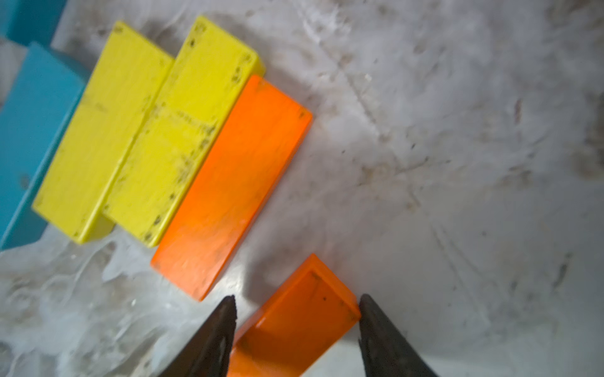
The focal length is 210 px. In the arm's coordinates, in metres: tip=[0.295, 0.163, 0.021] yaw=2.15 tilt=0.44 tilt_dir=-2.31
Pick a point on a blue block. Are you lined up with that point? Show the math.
Blue block: pixel (47, 75)
Spot straight below the gripper: (299, 307)
Error right in the image ≈ -0.111 m
Error up in the image ≈ 0.095 m
Image right, in the arm's axes = (cos(yaw), sin(yaw)) = (cos(2.15), sin(2.15)) = (-0.547, 0.837)
Image up, in the arm's axes = (-sin(yaw), cos(yaw)) = (-0.837, -0.547)
Move = error right × image right + error up × image up = -0.111 × (-0.547, 0.837) + 0.095 × (-0.837, -0.547) = (-0.019, -0.145) m
Goal = tip + move = (0.295, 0.163) + (-0.019, -0.145) = (0.276, 0.018) m
Distance to move = √((-0.019)² + (-0.145)²) = 0.146 m
Lined up (within 0.02 m)? 0.146 ≥ 0.02, so no
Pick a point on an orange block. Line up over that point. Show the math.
Orange block: pixel (265, 128)
Spot straight below the gripper: (299, 307)
Error right in the image ≈ -0.013 m
Error up in the image ≈ 0.072 m
Image right, in the arm's axes = (cos(yaw), sin(yaw)) = (cos(2.15), sin(2.15)) = (-0.547, 0.837)
Image up, in the arm's axes = (-sin(yaw), cos(yaw)) = (-0.837, -0.547)
Move = error right × image right + error up × image up = -0.013 × (-0.547, 0.837) + 0.072 × (-0.837, -0.547) = (-0.053, -0.050) m
Goal = tip + move = (0.295, 0.163) + (-0.053, -0.050) = (0.242, 0.113) m
Distance to move = √((-0.053)² + (-0.050)²) = 0.073 m
Lined up already (within 0.02 m)? 0.073 ≥ 0.02, so no
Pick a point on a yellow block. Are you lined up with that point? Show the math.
Yellow block: pixel (133, 67)
Spot straight below the gripper: (299, 307)
Error right in the image ≈ -0.070 m
Error up in the image ≈ 0.097 m
Image right, in the arm's axes = (cos(yaw), sin(yaw)) = (cos(2.15), sin(2.15)) = (-0.547, 0.837)
Image up, in the arm's axes = (-sin(yaw), cos(yaw)) = (-0.837, -0.547)
Move = error right × image right + error up × image up = -0.070 × (-0.547, 0.837) + 0.097 × (-0.837, -0.547) = (-0.043, -0.112) m
Goal = tip + move = (0.295, 0.163) + (-0.043, -0.112) = (0.252, 0.051) m
Distance to move = √((-0.043)² + (-0.112)²) = 0.120 m
Lined up (within 0.02 m)? 0.120 ≥ 0.02, so no
